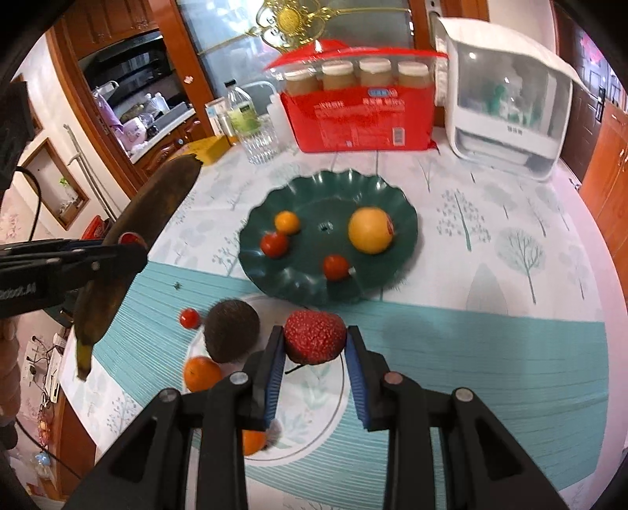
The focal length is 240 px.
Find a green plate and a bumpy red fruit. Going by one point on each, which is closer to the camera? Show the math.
Green plate: at (275, 283), depth: about 28.2 cm
Bumpy red fruit: at (314, 339), depth: about 10.5 cm
Compare the depths: 10.5 < 28.2
Answer: bumpy red fruit
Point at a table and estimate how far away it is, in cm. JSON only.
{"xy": [491, 334], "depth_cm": 20.5}
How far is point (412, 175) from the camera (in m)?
0.373
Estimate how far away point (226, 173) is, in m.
0.508
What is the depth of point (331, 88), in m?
0.335
